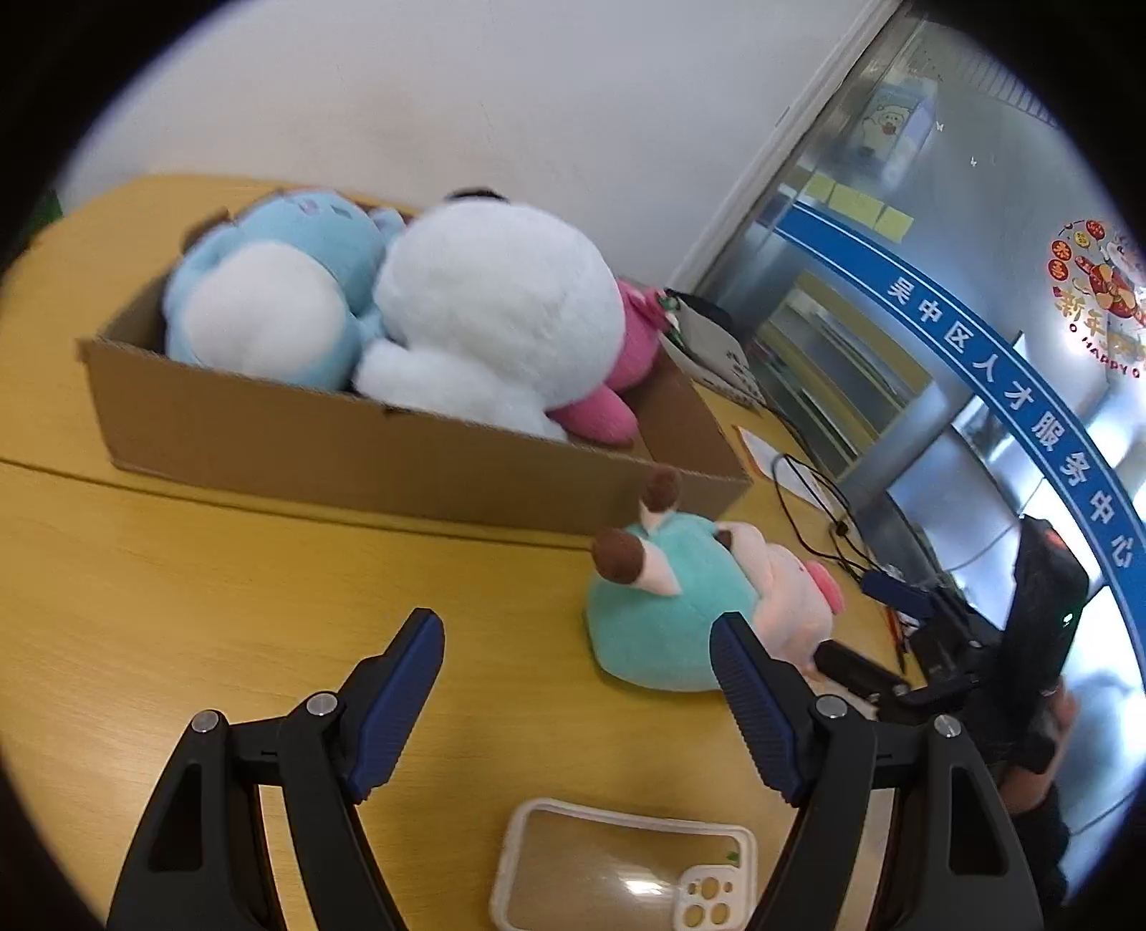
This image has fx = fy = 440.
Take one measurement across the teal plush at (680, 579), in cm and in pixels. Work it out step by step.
Physical size ~ 9.7 cm
Edge pixels: (630, 681), (710, 520)
Size in the image = sqrt((710 - 630)**2 + (681 - 520)**2) = 180 px
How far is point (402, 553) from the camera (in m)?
0.227
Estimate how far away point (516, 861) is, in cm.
14.2
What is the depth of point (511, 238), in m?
0.196
